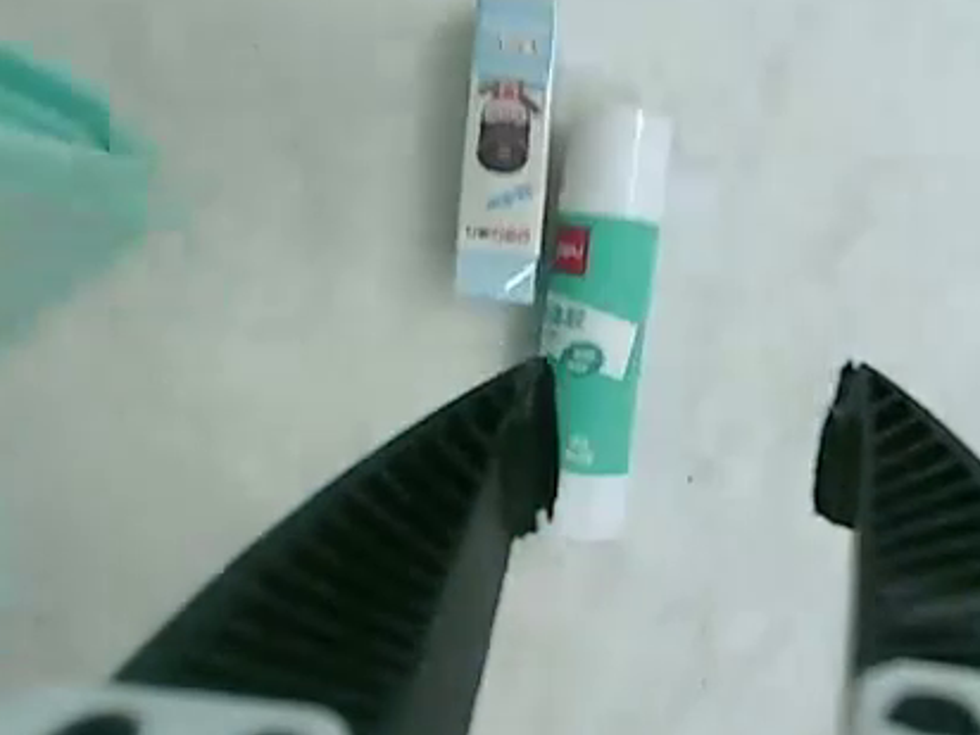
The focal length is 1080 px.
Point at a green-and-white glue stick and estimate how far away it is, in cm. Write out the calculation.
Position in the image: (617, 148)
Opposite edges: (569, 535), (622, 105)
Span in the image = √((622 - 569)² + (535 - 105)²) = 433 px
Actual span ≈ 8.9 cm
Distance from the camera = focal length × actual span / span in the image = 1080 × 8.9 / 433 = 22.2 cm
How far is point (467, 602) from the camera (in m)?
0.103
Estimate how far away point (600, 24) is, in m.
0.235
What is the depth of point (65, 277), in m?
0.226
